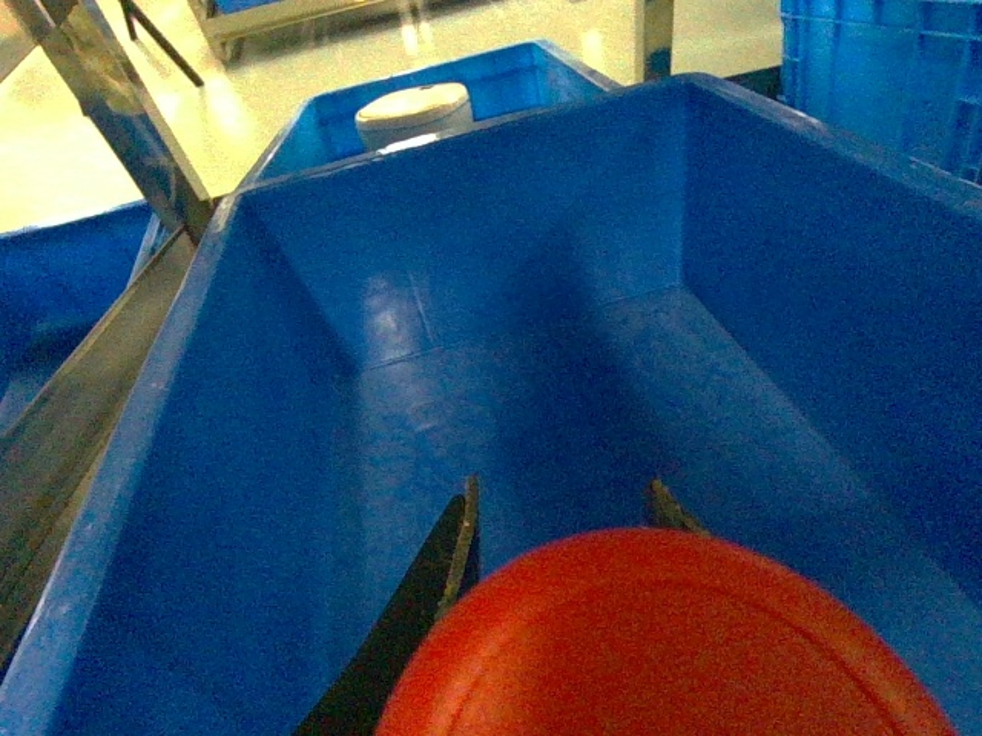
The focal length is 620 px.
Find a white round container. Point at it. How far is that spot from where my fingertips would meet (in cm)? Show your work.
Where the fingertips would meet: at (564, 522), depth ≈ 10.0 cm
White round container: at (407, 114), depth ≈ 73.0 cm
Ahead = object depth - fingertip depth = 73.0 - 10.0 = 63.0 cm
Right of the fingertips ≈ -13.1 cm
Down from the fingertips ≈ -34.1 cm
Distance = √(ahead² + right² + down²) = √(63.0² + (-13.1)² + (-34.1)²) = 72.8 cm
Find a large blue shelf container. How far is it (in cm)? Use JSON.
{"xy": [691, 287], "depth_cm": 52.1}
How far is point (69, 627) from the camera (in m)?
0.165
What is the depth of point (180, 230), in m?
0.831
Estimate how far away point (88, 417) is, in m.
0.571
